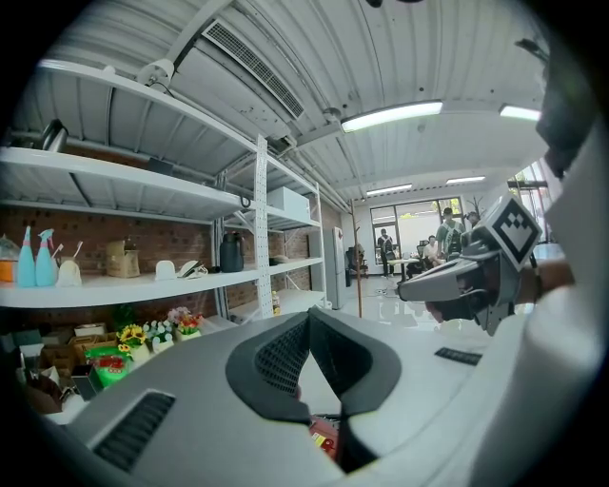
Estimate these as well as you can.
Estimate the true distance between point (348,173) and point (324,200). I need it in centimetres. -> Close to 96 centimetres.
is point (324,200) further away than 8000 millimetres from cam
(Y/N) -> N
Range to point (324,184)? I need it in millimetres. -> 2832 millimetres.
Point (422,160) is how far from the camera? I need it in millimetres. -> Looks like 2436 millimetres.
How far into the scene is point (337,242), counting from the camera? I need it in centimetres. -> It's about 253 centimetres away.
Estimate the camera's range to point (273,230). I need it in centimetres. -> It's about 184 centimetres away.
